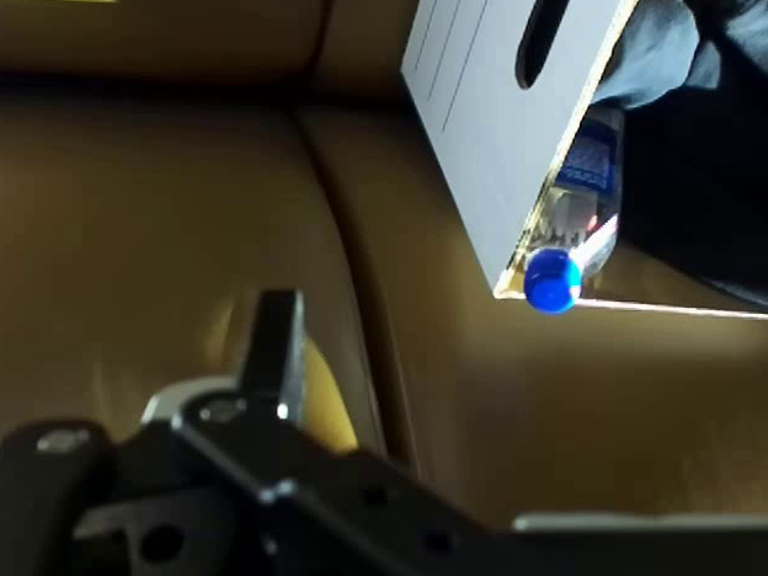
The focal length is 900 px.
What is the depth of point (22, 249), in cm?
51.8
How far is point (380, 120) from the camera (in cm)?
77.2
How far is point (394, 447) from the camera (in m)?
0.53
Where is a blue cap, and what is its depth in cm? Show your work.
Location: (550, 268)
Edges: (552, 249), (552, 313)
Apparent size = 313 − 249 = 64 px
Real size ≈ 4.0 cm
Depth = focal length × real size / apparent size = 900 × 4.0 / 64 = 56.2 cm
